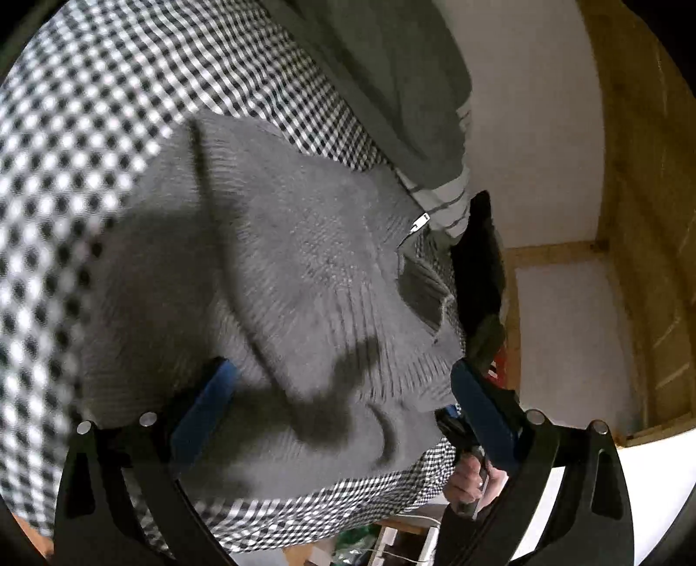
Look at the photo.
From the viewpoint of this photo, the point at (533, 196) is 114.7 centimetres away.
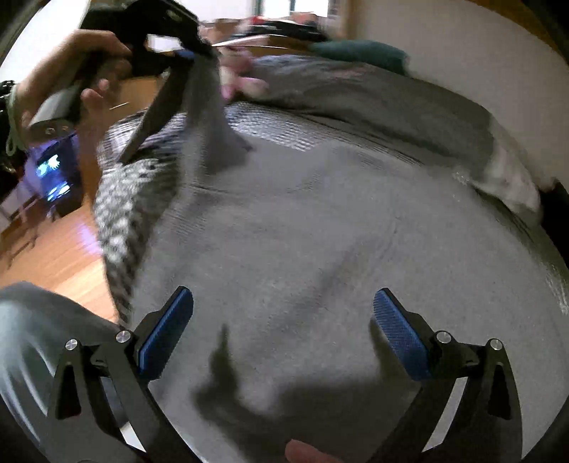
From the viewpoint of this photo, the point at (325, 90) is 43.8 centimetres away.
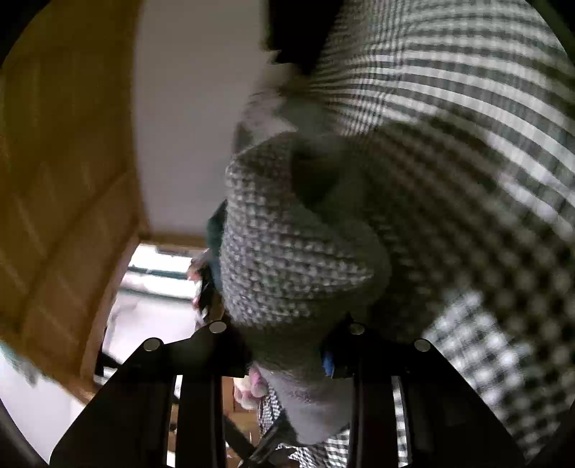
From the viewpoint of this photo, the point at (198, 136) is 103.3 centimetres away.
